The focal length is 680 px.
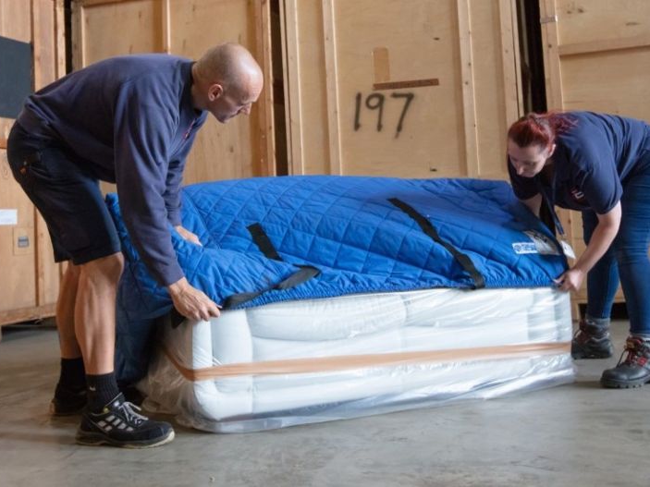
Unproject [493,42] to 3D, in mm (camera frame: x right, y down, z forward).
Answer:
(862, -1028, 3459)

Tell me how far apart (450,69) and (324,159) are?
0.81m

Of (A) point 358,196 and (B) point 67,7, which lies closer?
(A) point 358,196

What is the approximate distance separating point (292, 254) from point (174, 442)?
608 millimetres

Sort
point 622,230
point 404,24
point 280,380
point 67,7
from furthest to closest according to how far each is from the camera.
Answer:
point 67,7, point 404,24, point 622,230, point 280,380

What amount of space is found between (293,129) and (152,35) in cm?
104

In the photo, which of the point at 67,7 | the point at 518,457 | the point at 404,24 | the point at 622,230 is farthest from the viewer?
the point at 67,7

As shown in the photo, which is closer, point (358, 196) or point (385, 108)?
point (358, 196)

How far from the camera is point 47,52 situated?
3.86 metres

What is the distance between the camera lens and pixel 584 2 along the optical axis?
335 cm

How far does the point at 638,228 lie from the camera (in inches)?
83.9

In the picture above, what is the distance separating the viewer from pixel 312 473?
1430mm

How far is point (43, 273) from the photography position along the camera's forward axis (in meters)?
3.75

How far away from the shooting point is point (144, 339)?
6.36 ft

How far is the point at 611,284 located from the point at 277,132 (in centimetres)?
214

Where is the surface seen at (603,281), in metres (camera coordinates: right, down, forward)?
(1.00, 0.14, 2.43)

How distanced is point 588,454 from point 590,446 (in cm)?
5

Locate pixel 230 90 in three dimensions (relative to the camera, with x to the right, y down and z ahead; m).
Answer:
(-0.22, -0.36, 1.60)

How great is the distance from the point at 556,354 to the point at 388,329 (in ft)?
1.95

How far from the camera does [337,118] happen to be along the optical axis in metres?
3.65

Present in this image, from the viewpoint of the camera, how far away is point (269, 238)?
2006mm

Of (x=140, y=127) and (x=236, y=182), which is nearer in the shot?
(x=140, y=127)

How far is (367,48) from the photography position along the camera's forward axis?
11.9 feet
